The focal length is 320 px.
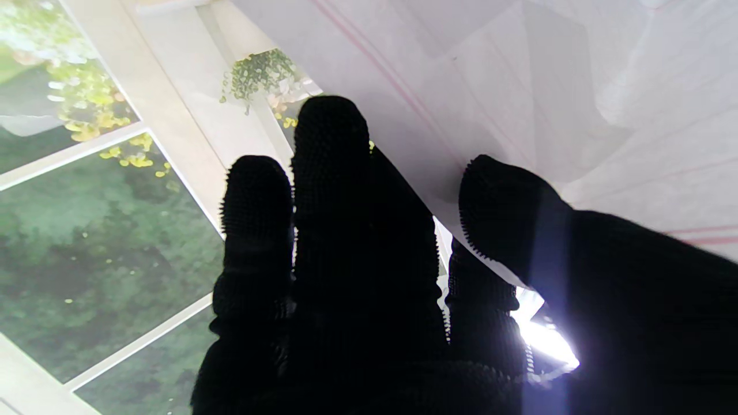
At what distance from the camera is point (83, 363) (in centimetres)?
35.1

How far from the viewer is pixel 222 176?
401 millimetres

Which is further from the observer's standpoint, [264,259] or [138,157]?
[138,157]

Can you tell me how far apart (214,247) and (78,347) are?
0.17 meters

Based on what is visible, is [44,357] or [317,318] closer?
[317,318]

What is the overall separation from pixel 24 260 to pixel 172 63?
0.811 ft

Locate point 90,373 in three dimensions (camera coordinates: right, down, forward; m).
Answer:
(-0.330, 0.195, 0.358)

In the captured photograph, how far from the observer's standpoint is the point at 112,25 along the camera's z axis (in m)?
0.32

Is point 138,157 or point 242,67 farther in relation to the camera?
point 242,67

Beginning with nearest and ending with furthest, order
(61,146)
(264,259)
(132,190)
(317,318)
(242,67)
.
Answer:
(317,318), (264,259), (61,146), (132,190), (242,67)

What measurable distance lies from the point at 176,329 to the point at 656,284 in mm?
486

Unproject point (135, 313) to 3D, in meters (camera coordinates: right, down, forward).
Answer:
(-0.287, 0.130, 0.371)

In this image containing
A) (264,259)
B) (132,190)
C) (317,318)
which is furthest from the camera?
(132,190)

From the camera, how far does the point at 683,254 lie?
51 mm

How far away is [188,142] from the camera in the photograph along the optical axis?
0.37 meters

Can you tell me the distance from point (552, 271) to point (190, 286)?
1.454 feet

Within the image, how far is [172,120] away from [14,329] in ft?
0.86

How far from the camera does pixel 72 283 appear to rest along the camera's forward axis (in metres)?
0.33

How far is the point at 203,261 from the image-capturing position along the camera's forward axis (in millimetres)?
405

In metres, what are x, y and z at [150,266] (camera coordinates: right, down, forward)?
(-0.268, 0.073, 0.371)

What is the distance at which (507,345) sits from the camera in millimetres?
110

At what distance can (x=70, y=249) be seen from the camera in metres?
0.32

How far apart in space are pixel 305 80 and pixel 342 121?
407 mm
